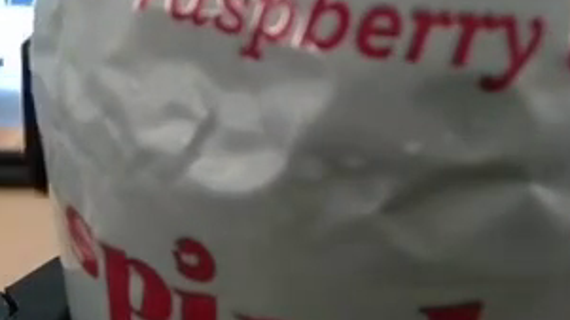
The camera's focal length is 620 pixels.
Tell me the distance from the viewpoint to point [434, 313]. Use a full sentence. The distance from the camera to point [434, 313] is 5.2 centimeters.
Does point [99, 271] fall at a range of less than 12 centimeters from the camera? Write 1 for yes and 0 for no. 1
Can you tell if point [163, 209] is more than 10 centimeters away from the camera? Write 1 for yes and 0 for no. 0
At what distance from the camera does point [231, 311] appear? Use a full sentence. In this image, the depth of point [231, 311] is roughly 5.5 centimeters.
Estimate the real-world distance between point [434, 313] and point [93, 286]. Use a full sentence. Point [434, 313] and point [93, 286] sit about 3.4 centimeters from each other.
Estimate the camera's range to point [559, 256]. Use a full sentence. The range from the camera to point [559, 256] is 5.0 centimeters.
